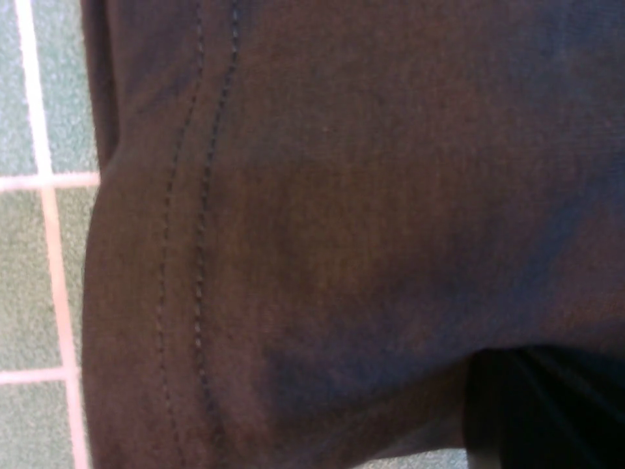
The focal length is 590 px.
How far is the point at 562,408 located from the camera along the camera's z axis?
0.317ft

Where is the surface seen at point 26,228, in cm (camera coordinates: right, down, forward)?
(-5.3, -0.1, 10.8)

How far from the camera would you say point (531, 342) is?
104 mm

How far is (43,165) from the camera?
0.105 metres

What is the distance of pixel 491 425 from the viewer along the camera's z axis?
0.319 ft

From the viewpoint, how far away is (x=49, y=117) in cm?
10.4

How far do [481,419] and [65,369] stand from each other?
0.258 feet

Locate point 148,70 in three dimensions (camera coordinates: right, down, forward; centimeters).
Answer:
(-2.8, -2.8, 10.0)

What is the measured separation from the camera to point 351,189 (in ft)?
0.308

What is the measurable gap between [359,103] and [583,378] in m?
0.058

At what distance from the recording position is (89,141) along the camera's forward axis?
105mm

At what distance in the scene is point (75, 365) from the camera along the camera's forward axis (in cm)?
11.4

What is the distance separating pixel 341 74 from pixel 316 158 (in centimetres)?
1.4

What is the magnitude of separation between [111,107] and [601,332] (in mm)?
94
